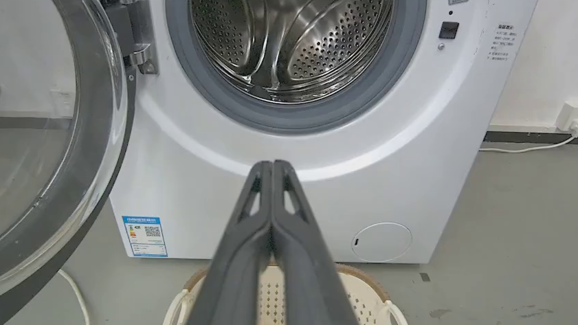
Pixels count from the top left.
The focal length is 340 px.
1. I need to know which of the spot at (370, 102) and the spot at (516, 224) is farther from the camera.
spot at (516, 224)
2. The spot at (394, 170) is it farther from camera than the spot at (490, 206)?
No.
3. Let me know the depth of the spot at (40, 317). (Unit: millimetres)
578
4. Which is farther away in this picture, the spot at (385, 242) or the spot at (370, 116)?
spot at (385, 242)
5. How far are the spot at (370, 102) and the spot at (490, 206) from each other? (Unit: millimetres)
602
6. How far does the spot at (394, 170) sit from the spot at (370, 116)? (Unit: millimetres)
102
